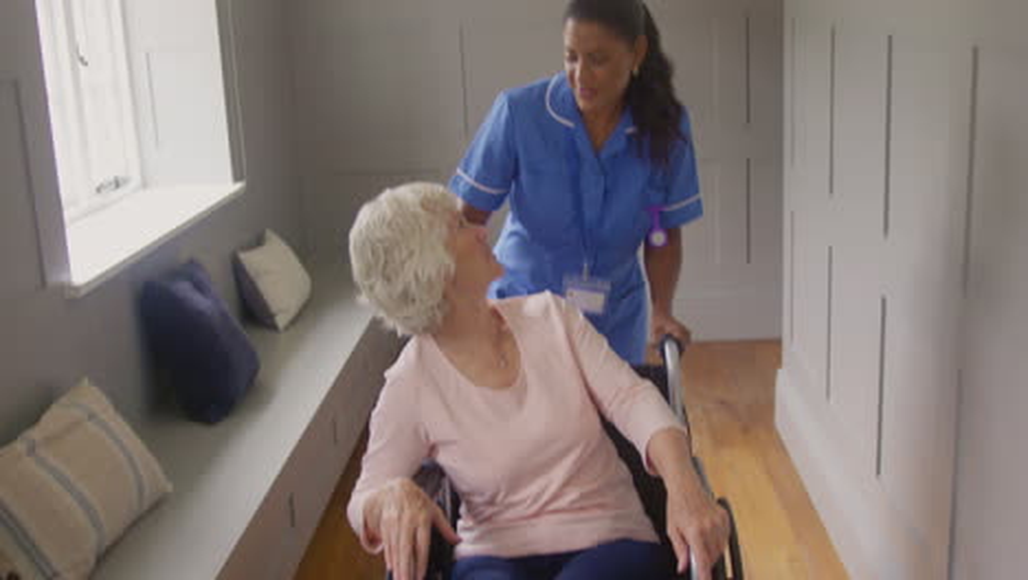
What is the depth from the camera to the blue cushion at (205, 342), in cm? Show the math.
Opposite edges: (150, 278), (230, 413)
Physical size across the view ≈ 38.3 cm
Size in pixels = √((230 − 150)² + (413 − 278)²) = 157 px
Focal length ≈ 1230 px
Distance from the camera = focal length × physical size / size in pixels = 1230 × 38.3 / 157 = 300.1 cm
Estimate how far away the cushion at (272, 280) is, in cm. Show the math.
Opposite edges: (235, 251), (289, 325)
Physical size across the view ≈ 28.1 cm
Size in pixels = √((289 − 235)² + (325 − 251)²) = 92 px
Distance from the camera = focal length × physical size / size in pixels = 1230 × 28.1 / 92 = 375.7 cm
